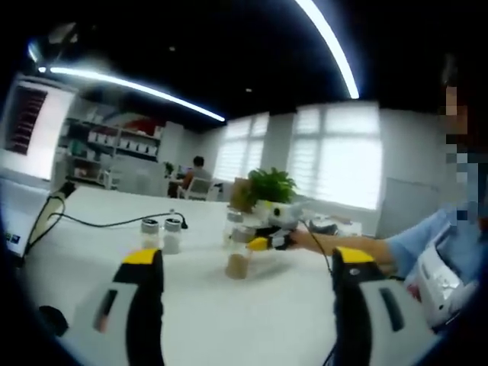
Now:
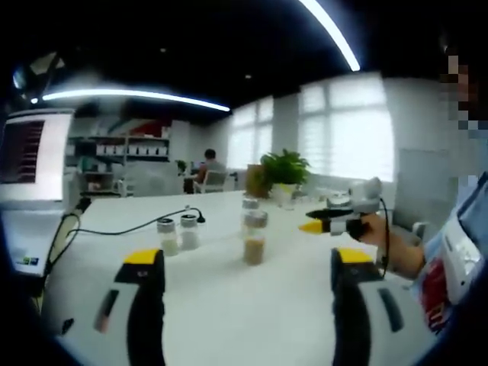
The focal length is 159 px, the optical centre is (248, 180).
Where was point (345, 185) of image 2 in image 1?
[329, 209]
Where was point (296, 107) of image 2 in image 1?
[290, 126]
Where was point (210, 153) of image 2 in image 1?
[198, 160]
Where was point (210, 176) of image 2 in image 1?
[196, 183]
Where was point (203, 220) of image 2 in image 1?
[185, 227]
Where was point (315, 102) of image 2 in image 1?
[309, 124]
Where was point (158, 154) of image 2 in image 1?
[147, 152]
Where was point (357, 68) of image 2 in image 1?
[356, 95]
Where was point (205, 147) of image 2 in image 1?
[195, 154]
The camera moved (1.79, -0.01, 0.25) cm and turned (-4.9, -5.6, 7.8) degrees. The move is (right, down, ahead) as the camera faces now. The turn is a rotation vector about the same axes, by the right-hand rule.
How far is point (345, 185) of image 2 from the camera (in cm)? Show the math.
Same point in image 1: (329, 209)
Lens distortion: too large to triangulate
Depth ≈ 215.4 cm
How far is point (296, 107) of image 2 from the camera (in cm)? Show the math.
Same point in image 1: (290, 126)
Lens distortion: too large to triangulate
Depth ≈ 281.6 cm
